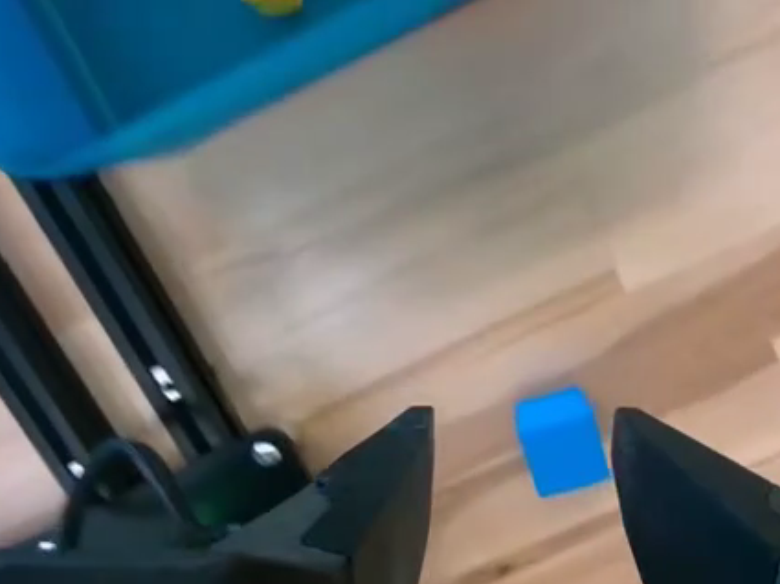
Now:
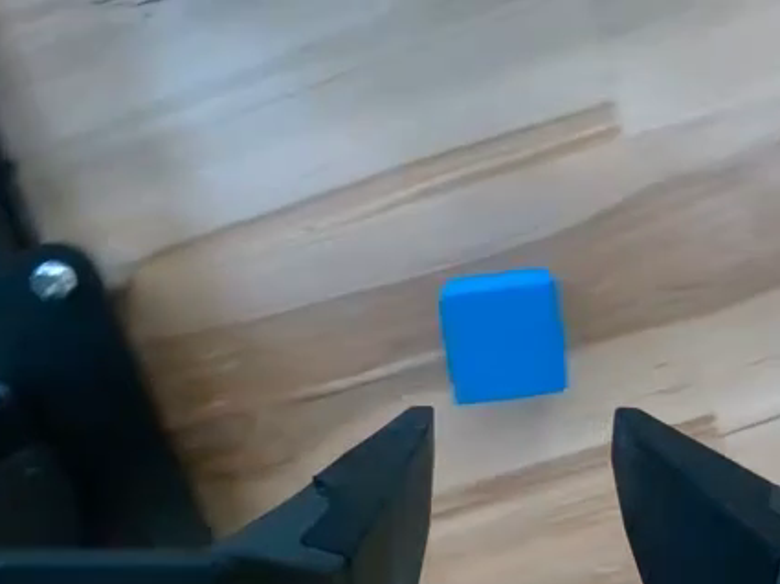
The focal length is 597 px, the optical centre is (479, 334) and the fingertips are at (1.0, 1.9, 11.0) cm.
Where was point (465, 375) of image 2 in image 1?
[540, 470]
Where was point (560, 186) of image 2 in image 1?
[588, 330]
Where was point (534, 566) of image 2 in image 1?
out of view
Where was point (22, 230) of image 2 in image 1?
[230, 418]
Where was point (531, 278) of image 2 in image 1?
[572, 395]
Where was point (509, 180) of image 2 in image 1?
[552, 330]
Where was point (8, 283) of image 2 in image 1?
[235, 458]
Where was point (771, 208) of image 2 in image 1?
[735, 324]
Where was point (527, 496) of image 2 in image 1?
[585, 543]
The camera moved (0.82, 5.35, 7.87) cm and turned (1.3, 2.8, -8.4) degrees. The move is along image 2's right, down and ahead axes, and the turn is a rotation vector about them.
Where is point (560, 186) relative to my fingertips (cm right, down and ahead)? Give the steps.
Match in image 1: (588, 330)
Lens distortion: small
Without the rotation = (588, 330) rotated by (-1.3, -2.8, 8.4) degrees = (557, 357)
Parallax in y = 357 - 186 = 171 px
Pixels from centre = 357 - 334 = 23 px
Depth = (focal length * move down - pixels from centre * move ahead) / parallax = (597 * 5.35 - 23 * 7.87) / 171 = (3193.95 - 181.01) / 171 = 3012.94 / 171 = 17.6 cm
Right of the camera = (x - centre x) * depth / focal length = (560 - 479) * 17.6 / 597 = 2.4 cm
Down from the camera = (y - centre y) * depth / focal length = (186 - 334) * 17.6 / 597 = -4.4 cm
Offset = (right, down, depth) - fingertips = (2.4, -4.4, 17.6) - (1.0, 1.9, 11.0) = (1.4, -6.3, 6.6) cm
Would closing now pinch that exact spot? no
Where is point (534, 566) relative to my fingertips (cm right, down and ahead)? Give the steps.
Match in image 1: out of view, so can't triangulate
Estimated depth ≈ 19.9 cm
Right of the camera = (x - centre x) * depth / focal length = (534 - 479) * 19.9 / 597 = 1.8 cm
Down from the camera = (y - centre y) * depth / focal length = (566 - 334) * 19.9 / 597 = 7.7 cm
Offset = (right, down, depth) - fingertips = (1.8, 7.7, 19.9) - (1.0, 1.9, 11.0) = (0.8, 5.8, 8.9) cm
Would closing now pinch that exact spot? no
